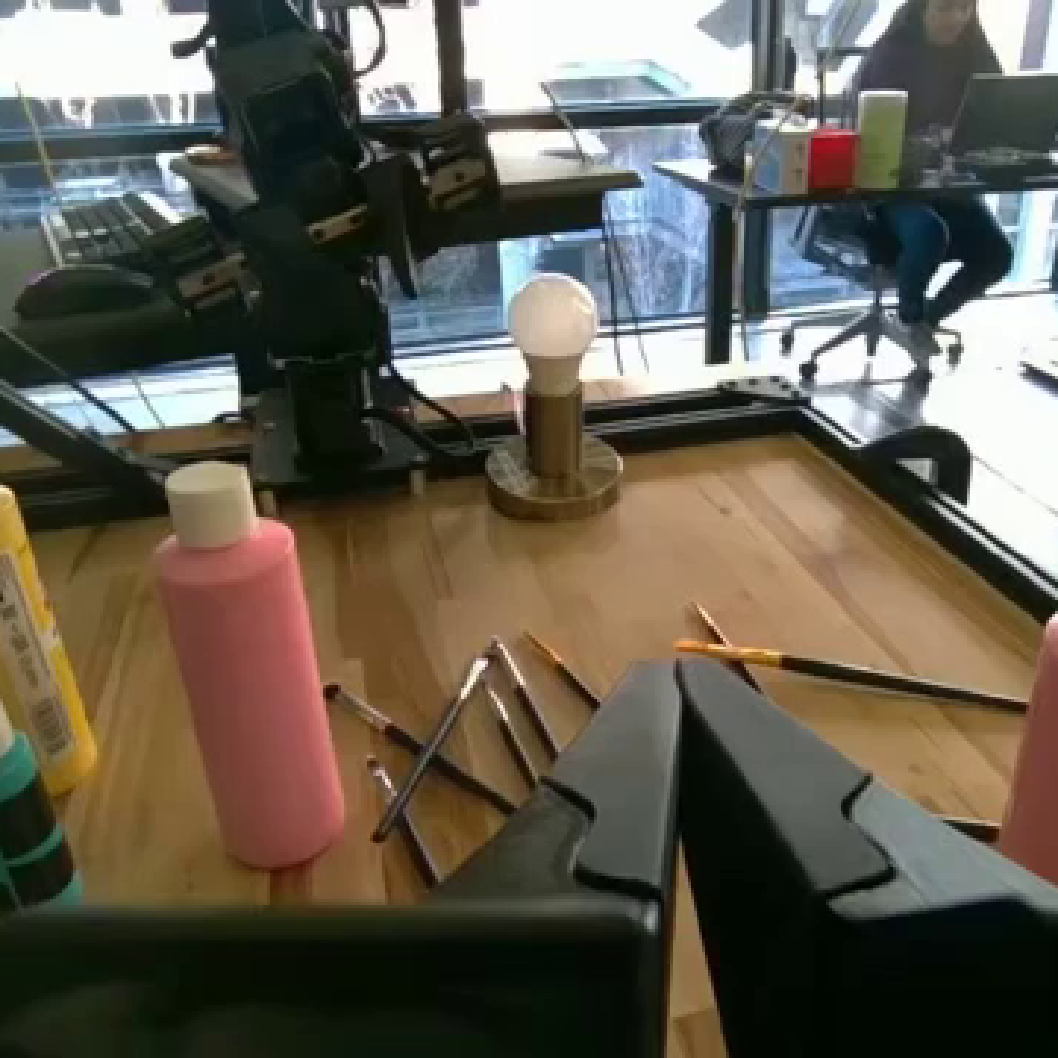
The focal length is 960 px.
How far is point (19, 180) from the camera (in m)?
3.194
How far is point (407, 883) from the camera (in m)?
0.372
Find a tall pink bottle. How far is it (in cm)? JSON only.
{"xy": [230, 583], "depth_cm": 32.0}
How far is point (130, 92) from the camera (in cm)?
315.9
